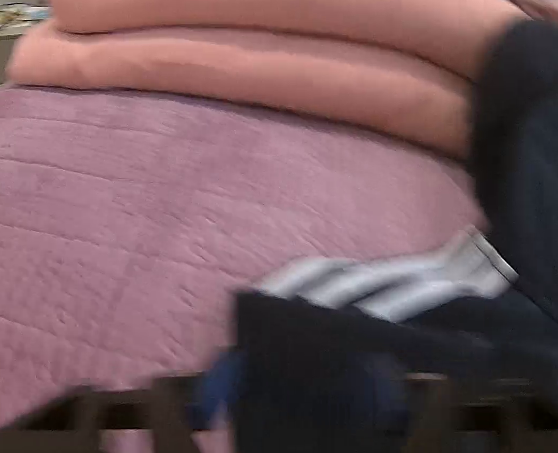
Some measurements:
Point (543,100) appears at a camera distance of 29.1 cm.
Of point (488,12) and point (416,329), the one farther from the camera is point (488,12).
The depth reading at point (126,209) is 24.6 cm.
